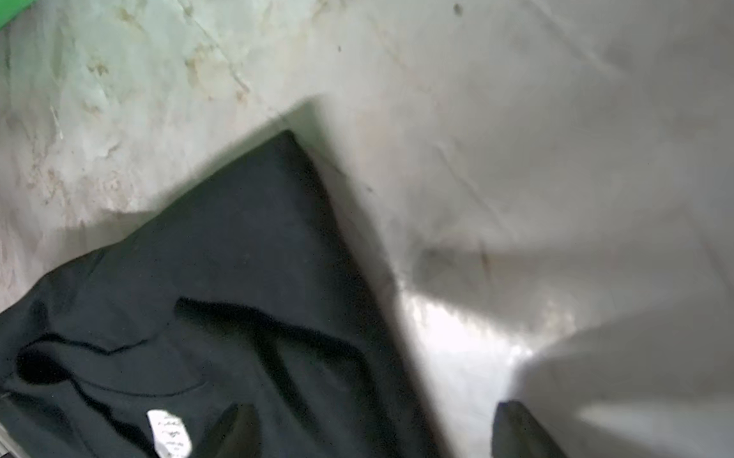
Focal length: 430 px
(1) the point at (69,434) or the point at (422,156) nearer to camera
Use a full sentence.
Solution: Between the point at (69,434) and the point at (422,156), the one more in the foreground is the point at (422,156).
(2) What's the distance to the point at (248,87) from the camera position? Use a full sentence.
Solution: The point at (248,87) has a depth from the camera of 120 mm.
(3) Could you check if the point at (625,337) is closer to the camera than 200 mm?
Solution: yes
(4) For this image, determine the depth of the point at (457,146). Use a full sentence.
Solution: In camera coordinates, the point at (457,146) has a depth of 88 mm.
